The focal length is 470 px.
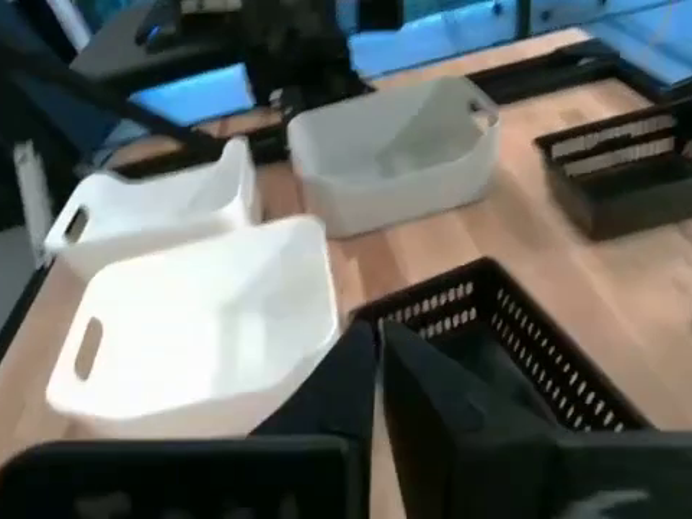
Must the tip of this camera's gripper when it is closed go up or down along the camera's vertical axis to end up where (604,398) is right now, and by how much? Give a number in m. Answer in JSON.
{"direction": "down", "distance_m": 0.058}

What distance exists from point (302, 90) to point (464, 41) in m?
2.80

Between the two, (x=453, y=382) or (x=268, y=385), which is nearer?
(x=453, y=382)

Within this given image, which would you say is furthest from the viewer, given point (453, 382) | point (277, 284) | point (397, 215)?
point (397, 215)

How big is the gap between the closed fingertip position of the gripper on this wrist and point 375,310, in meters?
0.22

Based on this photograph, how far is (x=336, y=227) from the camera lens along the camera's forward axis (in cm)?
47.3

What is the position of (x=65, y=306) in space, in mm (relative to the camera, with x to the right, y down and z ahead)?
(-302, 51, 490)

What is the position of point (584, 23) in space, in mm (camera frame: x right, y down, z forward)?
(1509, -1493, 2950)

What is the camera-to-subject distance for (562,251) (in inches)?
16.03

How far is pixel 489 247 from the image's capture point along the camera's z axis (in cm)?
43.0

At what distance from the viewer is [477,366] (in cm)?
33.7

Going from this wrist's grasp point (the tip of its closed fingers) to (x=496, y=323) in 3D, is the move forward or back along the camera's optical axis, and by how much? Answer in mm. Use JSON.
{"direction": "forward", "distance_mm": 237}

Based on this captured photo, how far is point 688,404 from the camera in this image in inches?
11.55

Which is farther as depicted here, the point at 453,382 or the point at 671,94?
the point at 671,94

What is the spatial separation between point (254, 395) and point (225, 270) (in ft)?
0.44

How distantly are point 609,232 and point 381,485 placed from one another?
285 mm

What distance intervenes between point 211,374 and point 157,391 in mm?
45

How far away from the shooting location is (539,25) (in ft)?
9.69

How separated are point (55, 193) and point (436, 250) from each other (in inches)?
20.36

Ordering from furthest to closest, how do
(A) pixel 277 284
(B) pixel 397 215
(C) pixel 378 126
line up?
(C) pixel 378 126 > (B) pixel 397 215 > (A) pixel 277 284

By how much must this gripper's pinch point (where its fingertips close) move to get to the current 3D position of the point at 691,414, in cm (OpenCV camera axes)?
(20.5, 7.7, 17.9)

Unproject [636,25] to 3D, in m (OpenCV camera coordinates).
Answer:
(1.761, -1.422, 2.832)

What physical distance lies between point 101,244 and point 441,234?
319 millimetres

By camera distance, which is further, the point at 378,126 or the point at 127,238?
the point at 378,126

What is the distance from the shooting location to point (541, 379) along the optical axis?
1.016 ft

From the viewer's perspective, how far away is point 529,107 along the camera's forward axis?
0.60 meters

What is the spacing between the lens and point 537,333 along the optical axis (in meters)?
0.30
